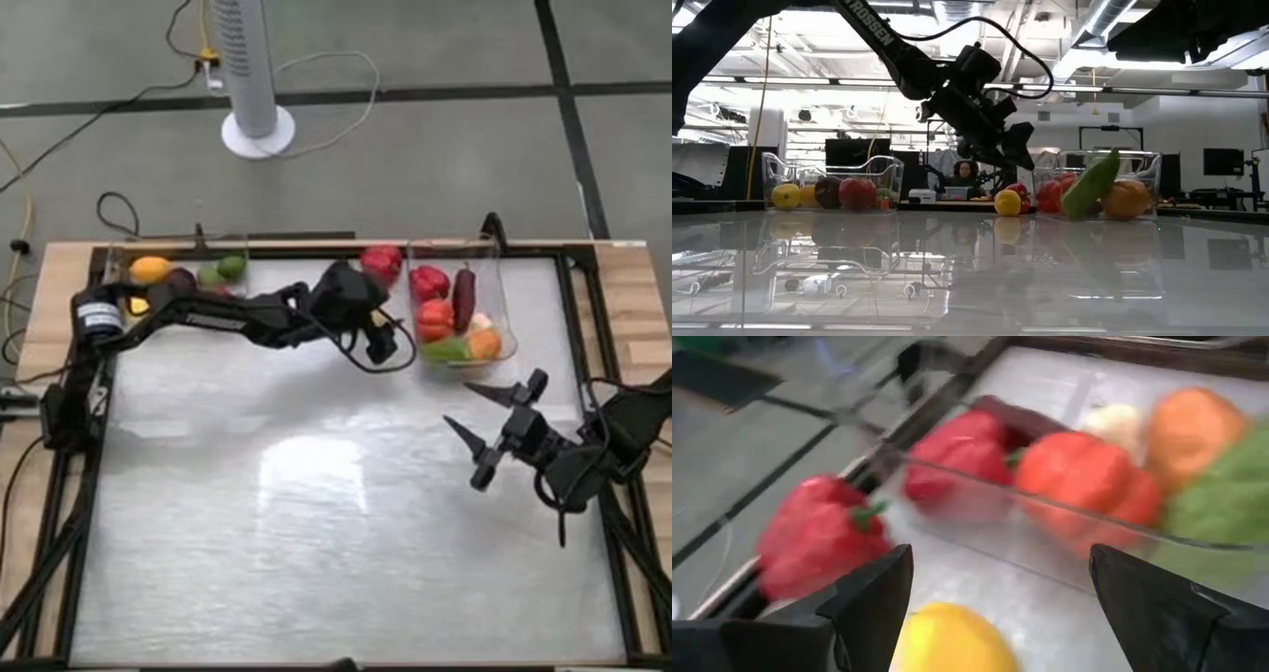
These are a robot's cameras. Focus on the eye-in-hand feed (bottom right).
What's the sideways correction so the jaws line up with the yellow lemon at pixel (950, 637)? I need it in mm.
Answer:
left by 21 millimeters
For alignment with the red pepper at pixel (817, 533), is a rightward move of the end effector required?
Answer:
no
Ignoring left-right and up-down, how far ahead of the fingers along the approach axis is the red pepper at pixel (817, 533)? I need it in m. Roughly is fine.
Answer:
about 0.05 meters
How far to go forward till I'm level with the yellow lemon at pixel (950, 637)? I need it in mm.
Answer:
about 16 millimeters
